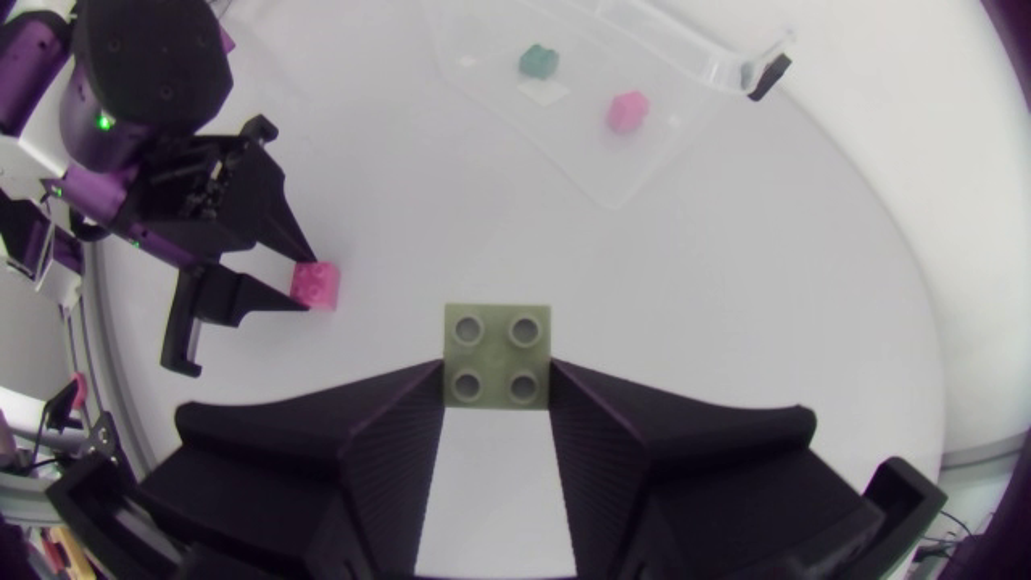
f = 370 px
Prompt: Estimate the olive-green duplo brick's real width, not how big it looks in the image. I need it in metres.
Response: The olive-green duplo brick: about 0.030m.

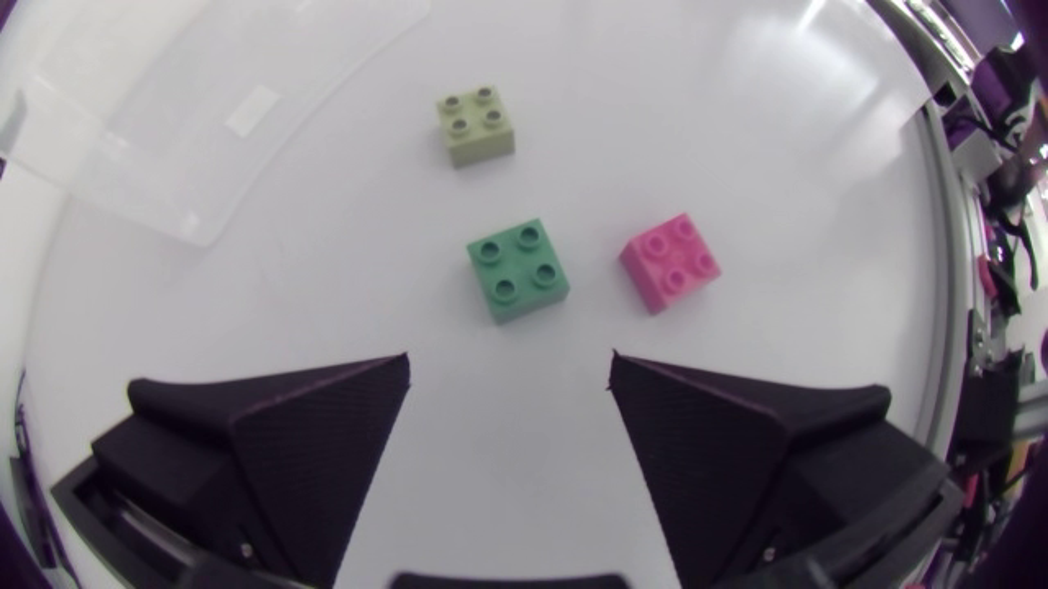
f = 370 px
Prompt: Estimate the green brick at (x=519, y=269)'s real width, not how big it looks in the image. I need it in metres.
Response: The green brick at (x=519, y=269): about 0.031m.

